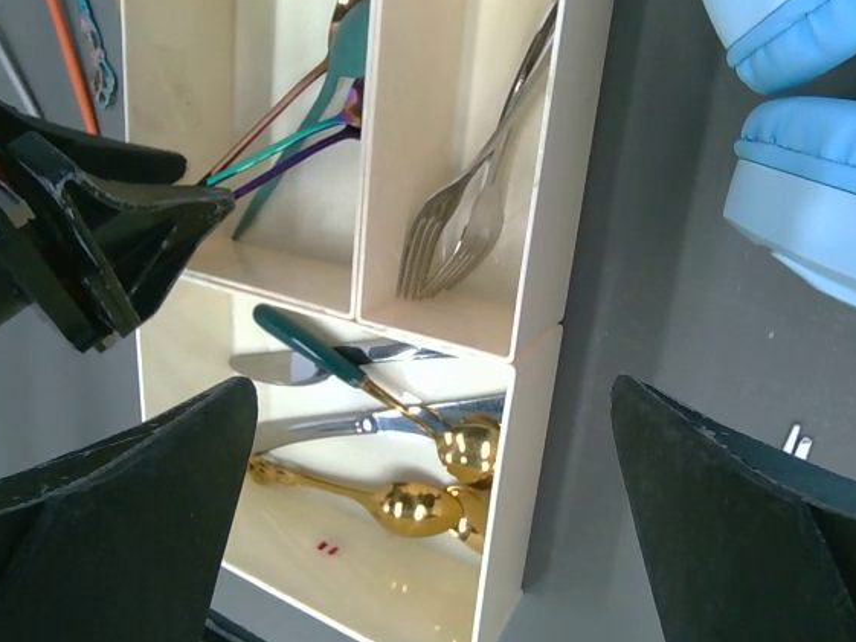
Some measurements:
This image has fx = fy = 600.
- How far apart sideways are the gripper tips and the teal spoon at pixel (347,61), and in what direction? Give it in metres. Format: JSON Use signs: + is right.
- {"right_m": -0.044}
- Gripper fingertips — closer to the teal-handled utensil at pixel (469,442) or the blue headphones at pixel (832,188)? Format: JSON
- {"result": "blue headphones"}
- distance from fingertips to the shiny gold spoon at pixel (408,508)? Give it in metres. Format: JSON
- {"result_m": 0.217}
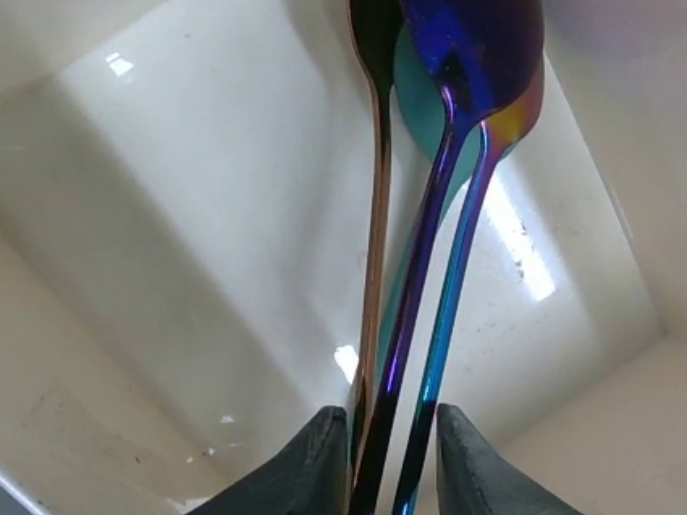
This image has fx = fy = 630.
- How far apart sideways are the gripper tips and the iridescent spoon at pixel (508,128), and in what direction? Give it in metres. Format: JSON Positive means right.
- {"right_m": 0.026}
